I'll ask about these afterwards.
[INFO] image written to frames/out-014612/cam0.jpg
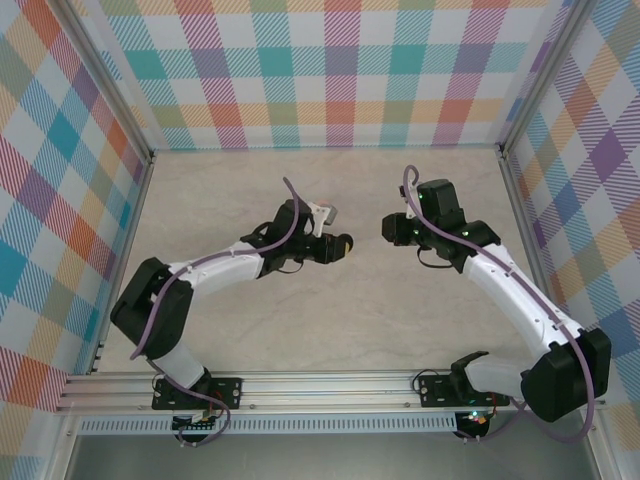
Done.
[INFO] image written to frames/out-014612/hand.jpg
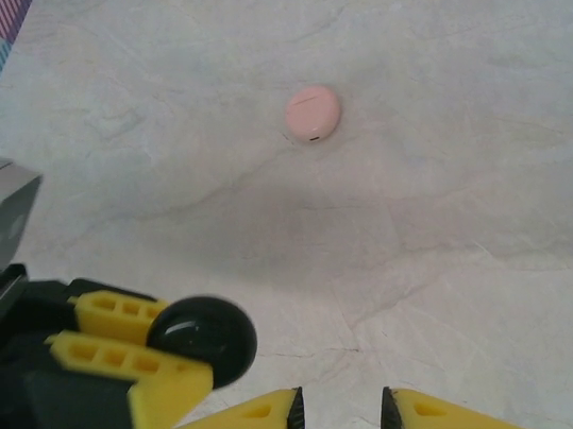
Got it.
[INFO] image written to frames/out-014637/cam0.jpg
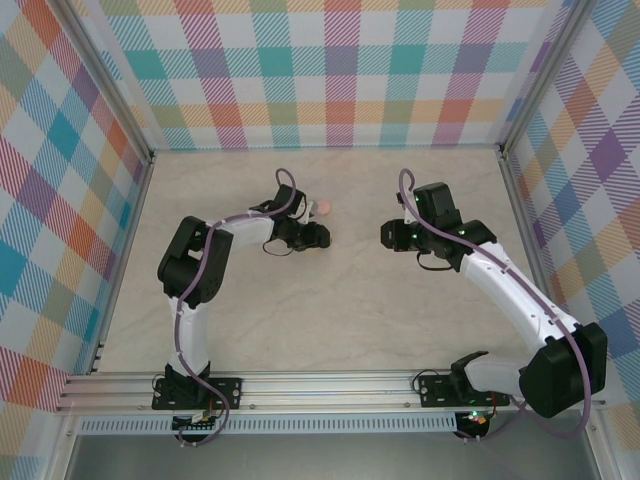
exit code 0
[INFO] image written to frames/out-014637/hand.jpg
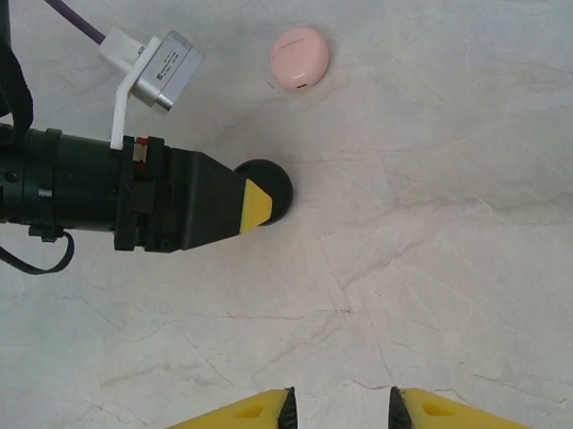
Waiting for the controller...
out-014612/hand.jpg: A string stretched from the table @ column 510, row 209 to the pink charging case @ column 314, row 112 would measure 17.7 cm.
